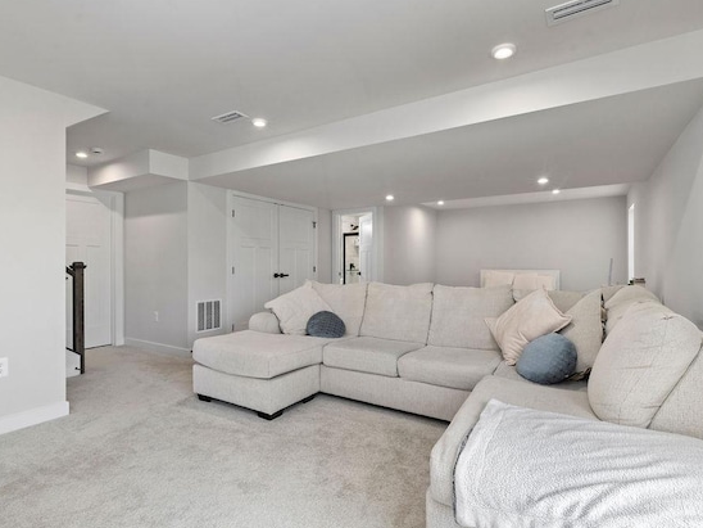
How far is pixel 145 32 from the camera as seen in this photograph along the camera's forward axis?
2113mm

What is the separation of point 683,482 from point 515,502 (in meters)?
0.44

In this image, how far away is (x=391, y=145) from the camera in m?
3.24

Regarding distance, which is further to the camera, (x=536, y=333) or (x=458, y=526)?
(x=536, y=333)

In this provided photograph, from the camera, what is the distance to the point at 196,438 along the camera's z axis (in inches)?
94.9

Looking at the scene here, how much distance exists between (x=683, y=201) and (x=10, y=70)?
455 cm

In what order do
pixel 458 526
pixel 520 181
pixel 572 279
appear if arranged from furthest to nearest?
pixel 572 279
pixel 520 181
pixel 458 526

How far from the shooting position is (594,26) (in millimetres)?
2090

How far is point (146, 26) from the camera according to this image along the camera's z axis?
2.06 m

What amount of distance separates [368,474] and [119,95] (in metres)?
3.06

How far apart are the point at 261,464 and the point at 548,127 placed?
287cm

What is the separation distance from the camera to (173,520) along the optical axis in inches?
64.3

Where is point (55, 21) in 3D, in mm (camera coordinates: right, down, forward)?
(-1539, -1260, 2010)

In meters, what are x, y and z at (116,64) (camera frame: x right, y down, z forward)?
(-1.48, -1.25, 2.44)

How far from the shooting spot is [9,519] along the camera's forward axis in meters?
1.64

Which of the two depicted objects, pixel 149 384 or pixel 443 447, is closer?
pixel 443 447

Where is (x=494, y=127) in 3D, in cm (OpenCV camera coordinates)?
(102, -97, 284)

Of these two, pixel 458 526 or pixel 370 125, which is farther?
pixel 370 125

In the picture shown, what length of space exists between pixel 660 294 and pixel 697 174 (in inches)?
54.2

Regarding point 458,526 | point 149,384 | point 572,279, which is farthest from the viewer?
point 572,279

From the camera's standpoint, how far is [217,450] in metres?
2.26

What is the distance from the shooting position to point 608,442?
128 cm

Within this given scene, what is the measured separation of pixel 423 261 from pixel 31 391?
673 centimetres
